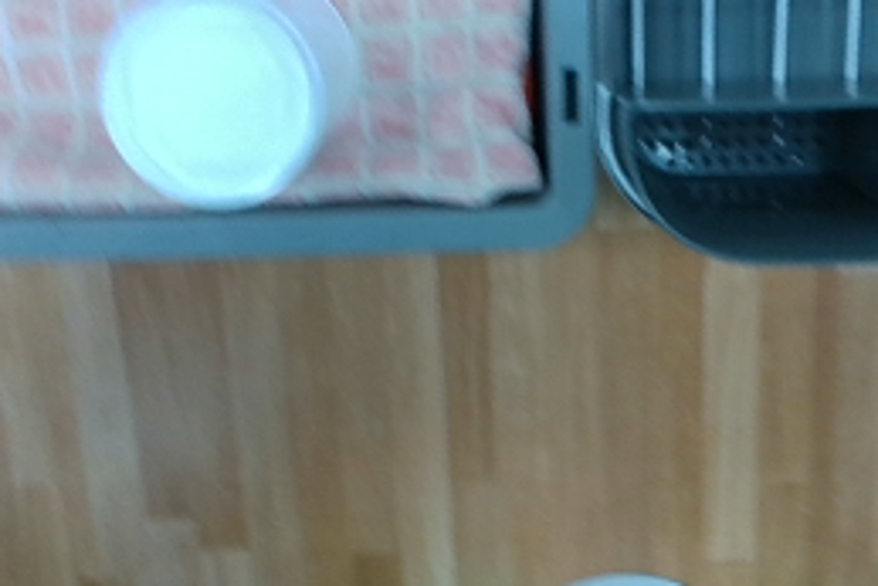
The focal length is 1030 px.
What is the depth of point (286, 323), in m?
0.523
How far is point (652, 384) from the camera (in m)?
0.530
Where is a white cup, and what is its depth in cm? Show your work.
Pixel: (232, 79)
Edge pixels: (107, 44), (335, 122)
Size in the image = √((335 - 107)² + (122 - 44)²) = 241 px
Physical size ≈ 7.3 cm
Distance = focal length × physical size / size in the image = 1030 × 7.3 / 241 = 31.2 cm
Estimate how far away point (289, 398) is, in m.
0.532
